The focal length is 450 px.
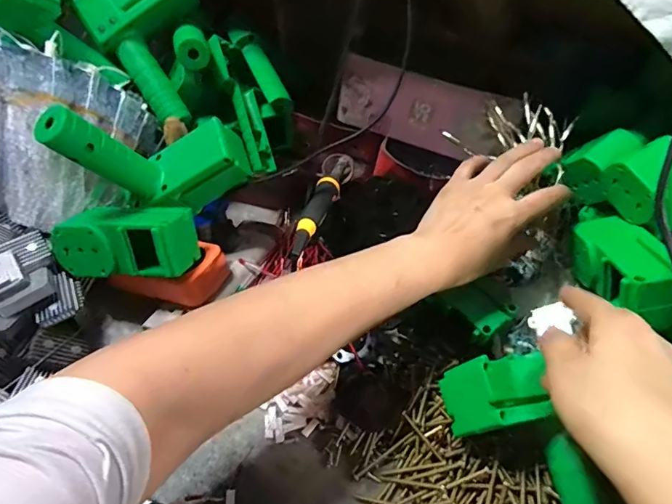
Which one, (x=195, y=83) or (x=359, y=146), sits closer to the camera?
(x=195, y=83)

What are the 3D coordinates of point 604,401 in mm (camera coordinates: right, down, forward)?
(126, 71, 207)

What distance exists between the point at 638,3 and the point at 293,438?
0.442m

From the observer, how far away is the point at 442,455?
359 millimetres

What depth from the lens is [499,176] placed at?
0.376m

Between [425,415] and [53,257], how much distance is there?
0.364 m

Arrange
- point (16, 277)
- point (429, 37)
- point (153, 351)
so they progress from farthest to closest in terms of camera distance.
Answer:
point (429, 37) → point (16, 277) → point (153, 351)

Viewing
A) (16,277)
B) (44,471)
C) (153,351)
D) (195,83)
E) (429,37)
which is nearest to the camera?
(44,471)

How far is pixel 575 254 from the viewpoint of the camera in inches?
16.48

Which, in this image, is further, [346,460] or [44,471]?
[346,460]

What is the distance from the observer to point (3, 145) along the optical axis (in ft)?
1.364

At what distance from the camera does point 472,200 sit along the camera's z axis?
36.7 centimetres

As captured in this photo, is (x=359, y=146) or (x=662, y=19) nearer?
(x=662, y=19)

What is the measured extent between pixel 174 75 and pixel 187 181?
158 mm

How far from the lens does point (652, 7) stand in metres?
0.339

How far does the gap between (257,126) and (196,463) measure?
0.349 metres

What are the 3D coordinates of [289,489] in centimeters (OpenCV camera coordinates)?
(-3.8, 19.5, 36.1)

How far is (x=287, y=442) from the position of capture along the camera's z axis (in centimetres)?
38.5

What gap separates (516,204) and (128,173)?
1.088ft

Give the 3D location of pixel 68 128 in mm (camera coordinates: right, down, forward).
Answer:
(-202, -93, 345)

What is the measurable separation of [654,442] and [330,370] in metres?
0.278

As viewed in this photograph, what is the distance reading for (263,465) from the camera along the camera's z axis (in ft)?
1.225

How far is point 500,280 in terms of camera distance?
473 millimetres
